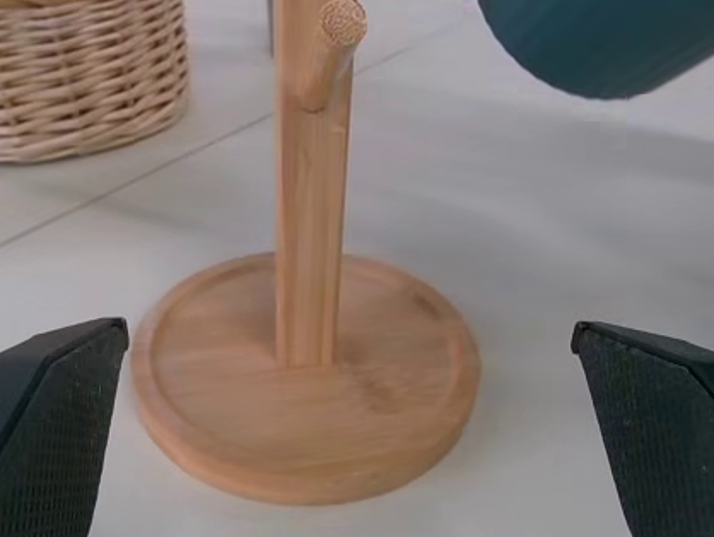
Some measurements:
Query: the depth at the point at (646, 484)?
Result: Measured from the camera, the point at (646, 484) is 8.7 cm away.
Query: From the camera, how far is the point at (149, 89)?
Result: The image puts the point at (149, 89) at a depth of 39.6 cm.
Query: From where the camera is, is the point at (257, 418) the more distant one compared to the point at (111, 183)? (Y/N)
Result: N
Query: Estimate the camera's range to the point at (98, 183).
Result: The camera is separated from the point at (98, 183) by 35.3 cm.
Query: In this picture, how far from the camera is the point at (210, 377)?
Result: In this image, the depth of the point at (210, 377) is roughly 22.9 cm.
Query: Let me know the depth of the point at (287, 84).
Result: In camera coordinates, the point at (287, 84) has a depth of 18.1 cm.
Query: how far between the point at (257, 418) and the point at (646, 484)
Result: The Euclidean distance from the point at (257, 418) to the point at (646, 484) measures 14.8 cm.
